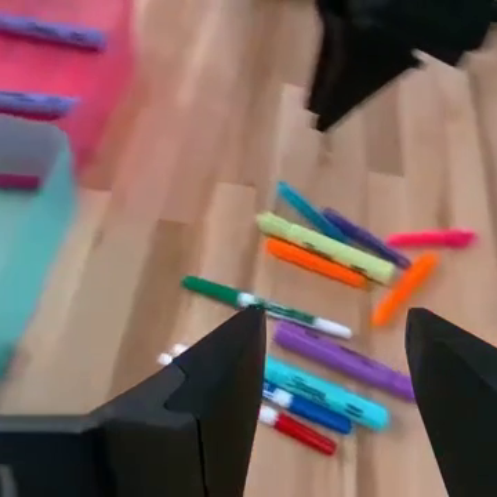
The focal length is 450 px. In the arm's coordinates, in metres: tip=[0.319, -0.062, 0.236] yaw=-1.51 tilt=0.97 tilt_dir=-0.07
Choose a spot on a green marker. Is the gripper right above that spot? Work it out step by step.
Green marker: at (210, 289)
Going straight down, the gripper lands at: (256, 477)
Error right in the picture ≈ -0.044 m
Error up in the picture ≈ 0.128 m
Picture right, in the arm's axes = (cos(yaw), sin(yaw)) = (cos(-1.51), sin(-1.51)) = (0.061, -0.998)
Picture up, in the arm's axes = (-sin(yaw), cos(yaw)) = (0.998, 0.061)
Move = error right · picture right + error up · picture up = -0.044 · (0.061, -0.998) + 0.128 · (0.998, 0.061) = (0.125, 0.052) m
Goal = tip + move = (0.319, -0.062) + (0.125, 0.052) = (0.444, -0.010) m
Distance to move = √(0.125² + 0.052²) = 0.135 m
Lined up (within 0.02 m)? 0.135 ≥ 0.02, so no
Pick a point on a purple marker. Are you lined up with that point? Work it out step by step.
Purple marker: at (358, 234)
Going straight down, the gripper lands at: (256, 477)
Error right in the picture ≈ 0.076 m
Error up in the picture ≈ 0.193 m
Picture right, in the arm's axes = (cos(yaw), sin(yaw)) = (cos(-1.51), sin(-1.51)) = (0.061, -0.998)
Picture up, in the arm's axes = (-sin(yaw), cos(yaw)) = (0.998, 0.061)
Move = error right · picture right + error up · picture up = 0.076 · (0.061, -0.998) + 0.193 · (0.998, 0.061) = (0.197, -0.064) m
Goal = tip + move = (0.319, -0.062) + (0.197, -0.064) = (0.516, -0.126) m
Distance to move = √(0.197² + (-0.064)²) = 0.207 m
Lined up (within 0.02 m)? 0.207 ≥ 0.02, so no
